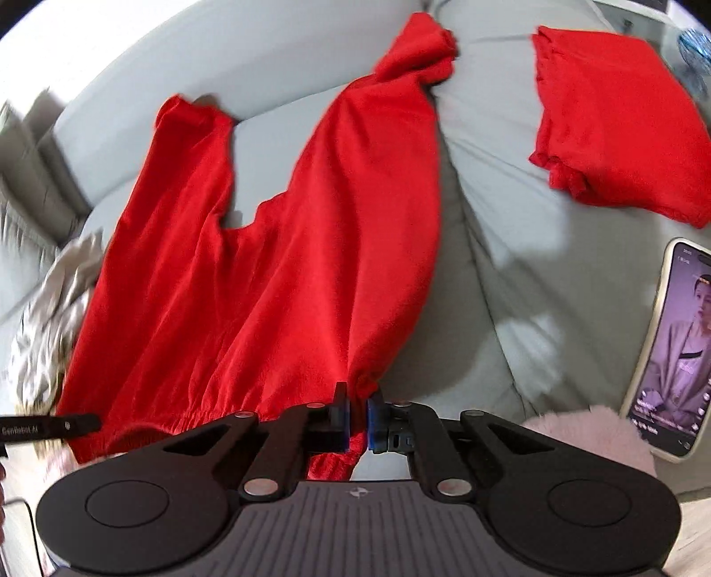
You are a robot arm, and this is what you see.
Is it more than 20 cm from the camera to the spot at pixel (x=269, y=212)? Yep.
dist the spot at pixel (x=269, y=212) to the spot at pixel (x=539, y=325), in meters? 0.287 m.
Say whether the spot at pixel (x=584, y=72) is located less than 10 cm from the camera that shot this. Nope.
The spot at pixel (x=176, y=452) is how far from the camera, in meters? 0.066 m.
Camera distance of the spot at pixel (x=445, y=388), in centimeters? 22.6 cm.
